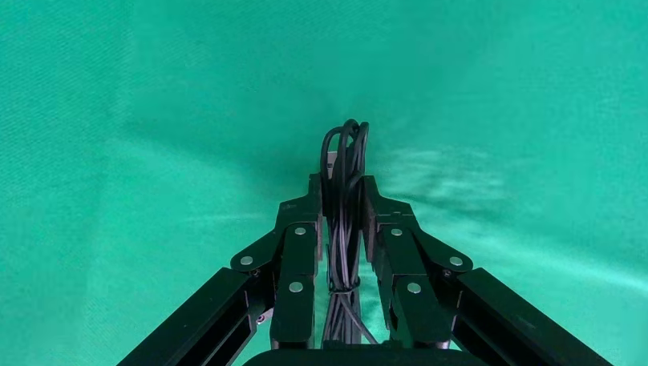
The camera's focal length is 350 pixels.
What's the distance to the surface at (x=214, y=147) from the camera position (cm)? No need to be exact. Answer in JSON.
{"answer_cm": 17}
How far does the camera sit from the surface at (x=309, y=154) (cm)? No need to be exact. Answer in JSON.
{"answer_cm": 18}
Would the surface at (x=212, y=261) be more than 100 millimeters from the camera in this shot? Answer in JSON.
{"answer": true}
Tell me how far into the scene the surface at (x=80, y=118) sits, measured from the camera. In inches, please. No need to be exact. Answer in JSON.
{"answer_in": 6}
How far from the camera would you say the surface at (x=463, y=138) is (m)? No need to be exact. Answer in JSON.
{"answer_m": 0.18}
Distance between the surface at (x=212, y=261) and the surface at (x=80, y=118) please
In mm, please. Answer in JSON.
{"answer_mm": 93}
